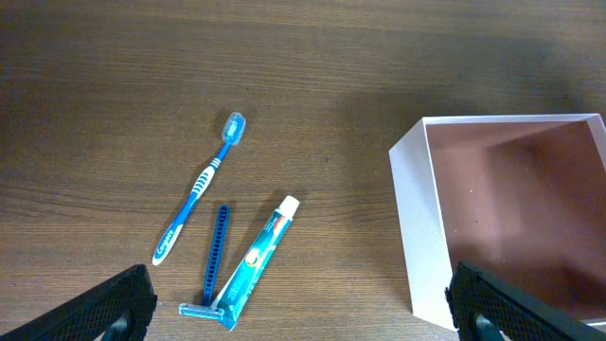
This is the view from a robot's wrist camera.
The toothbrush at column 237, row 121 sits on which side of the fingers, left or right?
From what I can see, left.
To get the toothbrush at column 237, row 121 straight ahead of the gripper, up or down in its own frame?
You'd move down.
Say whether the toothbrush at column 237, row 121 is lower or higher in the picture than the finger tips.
In the picture, the toothbrush at column 237, row 121 appears higher than the finger tips.
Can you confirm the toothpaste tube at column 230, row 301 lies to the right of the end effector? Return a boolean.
false
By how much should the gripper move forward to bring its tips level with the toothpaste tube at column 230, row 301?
The toothpaste tube at column 230, row 301: 14.6 cm.
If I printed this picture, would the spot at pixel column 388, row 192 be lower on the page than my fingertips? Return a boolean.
False.
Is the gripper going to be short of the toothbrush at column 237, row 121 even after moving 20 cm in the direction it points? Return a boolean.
true
